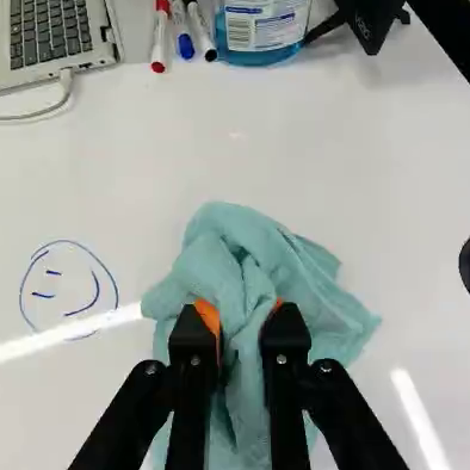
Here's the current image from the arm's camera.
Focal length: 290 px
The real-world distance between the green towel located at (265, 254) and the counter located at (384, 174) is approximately 21.9 centimeters.
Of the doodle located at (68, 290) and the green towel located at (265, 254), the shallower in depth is the green towel.
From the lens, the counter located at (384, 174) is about 30.3 centimeters away.
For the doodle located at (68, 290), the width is 8.1 centimeters.
